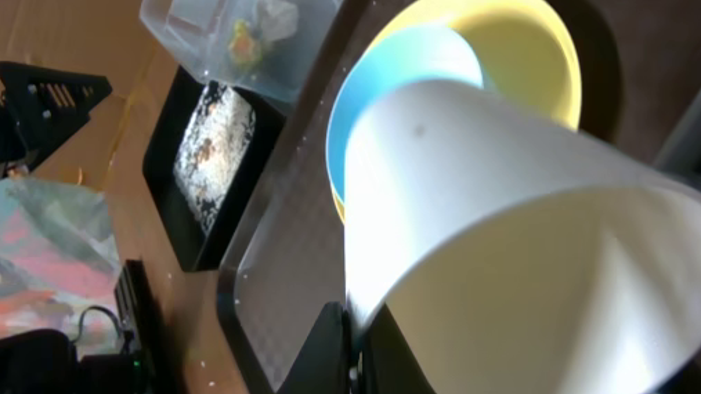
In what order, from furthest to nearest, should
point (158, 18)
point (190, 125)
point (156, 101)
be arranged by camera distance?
point (156, 101), point (190, 125), point (158, 18)

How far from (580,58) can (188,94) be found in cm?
51.7

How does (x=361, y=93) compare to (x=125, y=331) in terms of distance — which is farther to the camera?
(x=125, y=331)

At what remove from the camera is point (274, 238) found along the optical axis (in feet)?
1.376

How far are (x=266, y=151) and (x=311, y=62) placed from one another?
3.68 inches

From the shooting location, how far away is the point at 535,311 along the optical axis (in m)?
0.138

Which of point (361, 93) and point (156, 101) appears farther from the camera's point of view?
point (156, 101)

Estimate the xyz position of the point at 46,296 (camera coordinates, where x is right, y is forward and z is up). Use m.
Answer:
(-0.701, 1.032, -0.229)

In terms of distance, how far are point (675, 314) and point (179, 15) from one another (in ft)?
2.059

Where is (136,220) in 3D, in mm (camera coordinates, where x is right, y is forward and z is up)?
(-353, 736, -38)

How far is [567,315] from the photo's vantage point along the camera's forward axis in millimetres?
135

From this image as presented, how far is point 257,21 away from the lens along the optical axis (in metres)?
0.395

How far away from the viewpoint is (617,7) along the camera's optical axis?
0.227m

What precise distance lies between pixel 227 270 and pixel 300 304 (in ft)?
0.388

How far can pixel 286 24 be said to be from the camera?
0.423 m

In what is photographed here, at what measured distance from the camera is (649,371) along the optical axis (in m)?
0.124

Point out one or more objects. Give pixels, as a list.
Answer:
- cup (533, 246)

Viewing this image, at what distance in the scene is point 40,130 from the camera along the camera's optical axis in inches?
13.35
